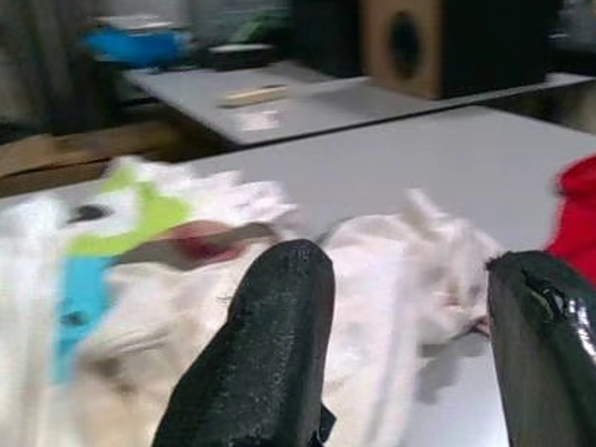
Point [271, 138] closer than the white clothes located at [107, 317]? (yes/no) No
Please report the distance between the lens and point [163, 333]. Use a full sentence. The camera is separated from point [163, 333] by 10.1 inches.
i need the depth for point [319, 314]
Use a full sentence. Point [319, 314] has a depth from the camera of 3.2 inches.
